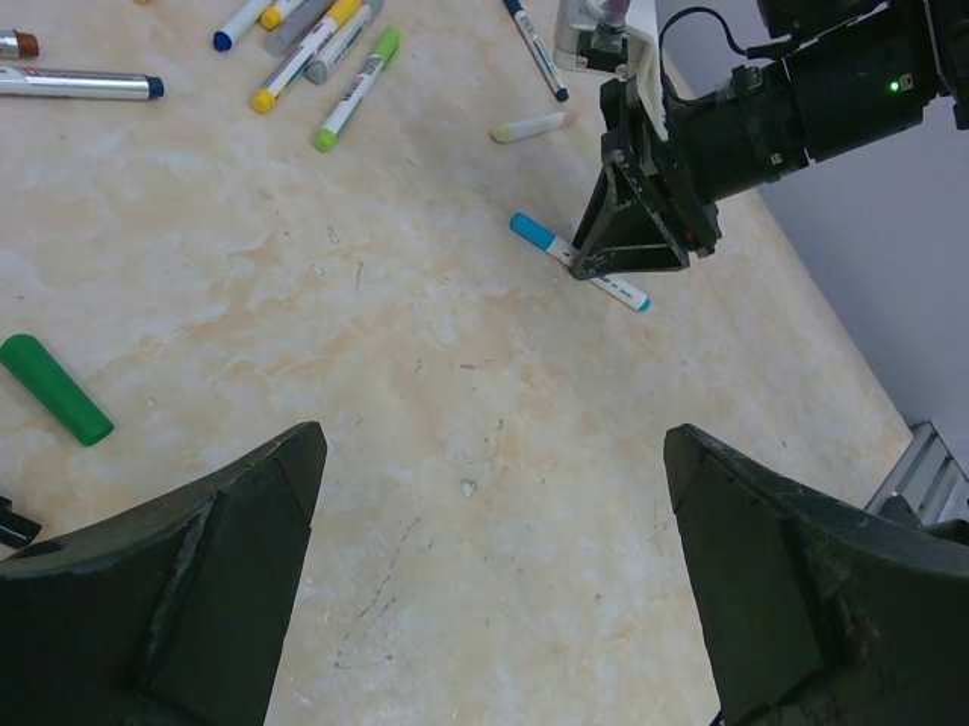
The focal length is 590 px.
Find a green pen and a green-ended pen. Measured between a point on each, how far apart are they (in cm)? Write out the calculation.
Green pen: pixel (385, 49), depth ~ 38.9 cm
Green-ended pen: pixel (24, 356), depth ~ 19.2 cm
Gap across the image ~ 22.2 cm
Depth gap = 38.9 - 19.2 = 19.7 cm
Straight-line distance = sqrt(gap across the image**2 + depth gap**2) = sqrt(22.2**2 + 19.7**2) = 29.7 cm
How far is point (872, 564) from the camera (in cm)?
6.7
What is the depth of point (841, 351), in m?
0.65
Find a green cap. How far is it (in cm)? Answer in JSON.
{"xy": [324, 142], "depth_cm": 32.3}
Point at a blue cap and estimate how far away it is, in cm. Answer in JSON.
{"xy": [220, 41], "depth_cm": 31.3}
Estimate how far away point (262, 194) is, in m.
0.29
